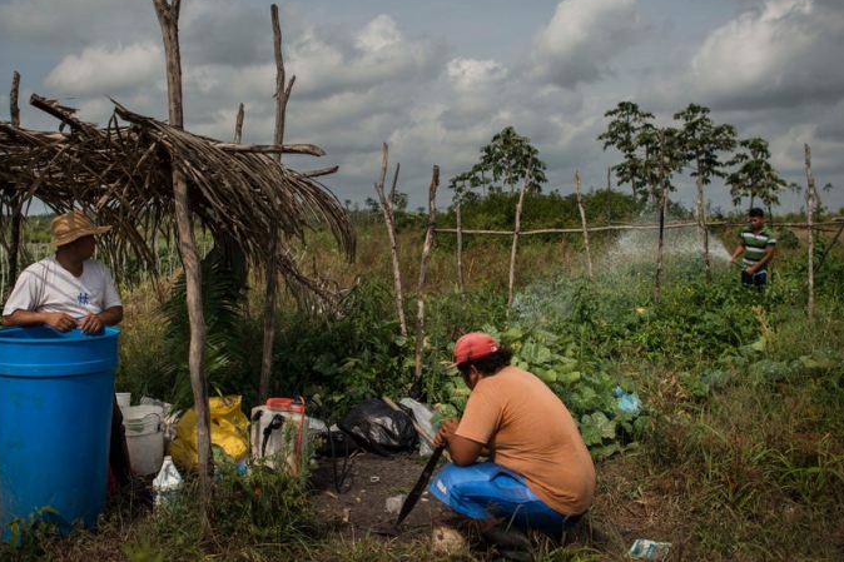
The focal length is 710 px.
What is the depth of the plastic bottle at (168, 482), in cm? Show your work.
Edge pixels: (164, 456), (169, 507)
Real span ≈ 29.3 cm
Span in pixels = √((169 − 164)² + (507 − 456)²) = 51 px
Distance from the camera = focal length × real span / span in pixels = 710 × 29.3 / 51 = 407.9 cm
